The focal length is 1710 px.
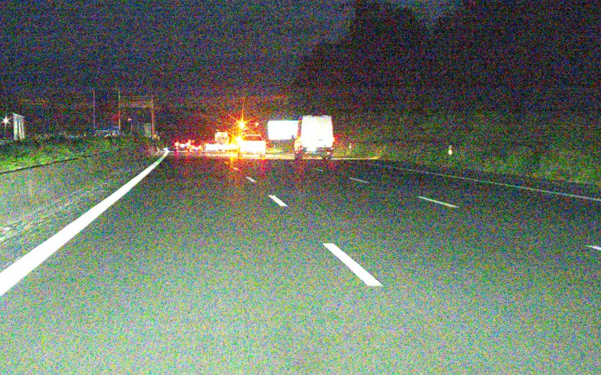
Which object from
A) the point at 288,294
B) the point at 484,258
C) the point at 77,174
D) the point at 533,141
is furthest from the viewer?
the point at 533,141

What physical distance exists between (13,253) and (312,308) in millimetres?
6673

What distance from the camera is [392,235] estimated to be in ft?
81.6

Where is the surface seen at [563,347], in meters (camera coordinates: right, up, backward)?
(1.88, -1.14, -12.36)

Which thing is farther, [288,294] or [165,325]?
[288,294]

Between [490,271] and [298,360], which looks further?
[490,271]

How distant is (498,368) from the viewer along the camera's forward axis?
1123cm

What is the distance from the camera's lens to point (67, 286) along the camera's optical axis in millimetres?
16640

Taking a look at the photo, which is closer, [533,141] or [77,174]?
[77,174]

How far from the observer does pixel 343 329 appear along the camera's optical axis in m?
13.2

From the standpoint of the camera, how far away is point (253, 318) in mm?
13884

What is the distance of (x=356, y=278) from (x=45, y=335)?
570 cm

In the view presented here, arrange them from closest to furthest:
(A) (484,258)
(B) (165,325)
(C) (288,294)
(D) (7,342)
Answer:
(D) (7,342) → (B) (165,325) → (C) (288,294) → (A) (484,258)

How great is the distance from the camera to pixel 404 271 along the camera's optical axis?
18494 mm

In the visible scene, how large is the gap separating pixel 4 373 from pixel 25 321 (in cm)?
296

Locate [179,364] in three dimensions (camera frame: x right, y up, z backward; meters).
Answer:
(-0.79, -1.15, -11.23)

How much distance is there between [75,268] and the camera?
18734mm

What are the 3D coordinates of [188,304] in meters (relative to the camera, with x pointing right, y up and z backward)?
(-0.98, -1.02, -14.93)

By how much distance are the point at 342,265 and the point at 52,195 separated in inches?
579

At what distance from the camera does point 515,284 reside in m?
17.1

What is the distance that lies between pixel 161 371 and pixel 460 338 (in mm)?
2849

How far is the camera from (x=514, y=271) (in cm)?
1855

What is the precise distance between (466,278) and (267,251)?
12.8 feet
